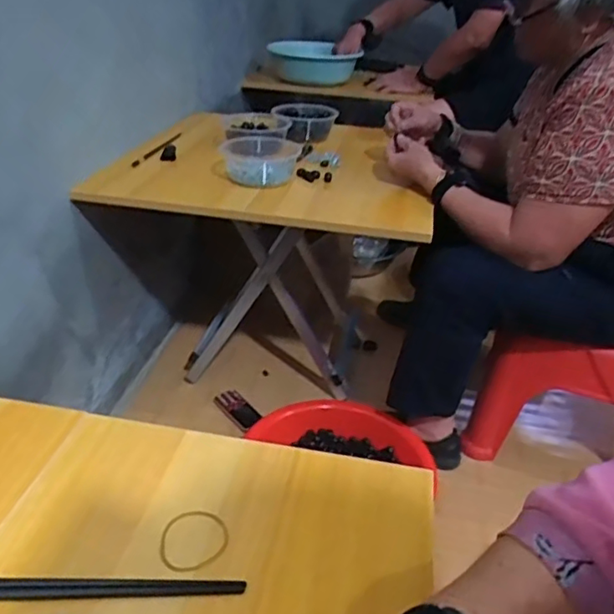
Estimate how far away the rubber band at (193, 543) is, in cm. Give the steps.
Opposite edges: (159, 541), (228, 541)
Actual size ~ 4.8 cm
Size in the image = 228 - 159 = 69 px
Focal length ~ 590 px
Depth = focal length * actual size / size in the image = 590 * 4.8 / 69 = 41.0 cm
